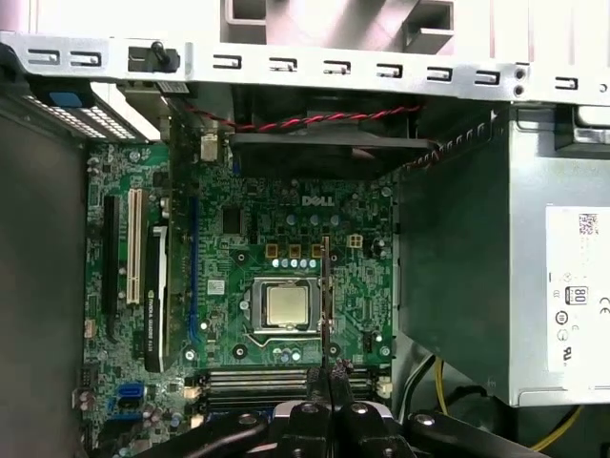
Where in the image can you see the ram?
(326,285)

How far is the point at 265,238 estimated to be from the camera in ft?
1.005

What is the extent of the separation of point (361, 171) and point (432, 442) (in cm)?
17.4

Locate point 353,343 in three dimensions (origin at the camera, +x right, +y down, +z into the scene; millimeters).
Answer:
(41, 90, 312)

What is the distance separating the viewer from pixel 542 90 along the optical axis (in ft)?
0.541

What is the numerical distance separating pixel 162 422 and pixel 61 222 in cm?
16.9

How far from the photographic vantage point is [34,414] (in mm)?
235

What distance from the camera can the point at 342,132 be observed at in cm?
16.7

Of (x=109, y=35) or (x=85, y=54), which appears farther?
(x=109, y=35)

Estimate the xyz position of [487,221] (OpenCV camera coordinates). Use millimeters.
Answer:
(95, -6, 195)

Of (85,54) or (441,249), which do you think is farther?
(441,249)

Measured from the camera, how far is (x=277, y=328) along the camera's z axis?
11.82 inches

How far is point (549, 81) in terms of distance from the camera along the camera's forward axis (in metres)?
0.165

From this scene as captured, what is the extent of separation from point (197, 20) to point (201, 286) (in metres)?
0.223

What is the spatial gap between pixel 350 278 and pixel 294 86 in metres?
0.191

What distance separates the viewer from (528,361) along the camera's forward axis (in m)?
0.176

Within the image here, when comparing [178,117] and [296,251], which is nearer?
[178,117]

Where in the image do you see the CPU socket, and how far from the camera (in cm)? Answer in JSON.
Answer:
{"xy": [287, 305], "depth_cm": 30.1}

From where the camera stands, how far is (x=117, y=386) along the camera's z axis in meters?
0.289
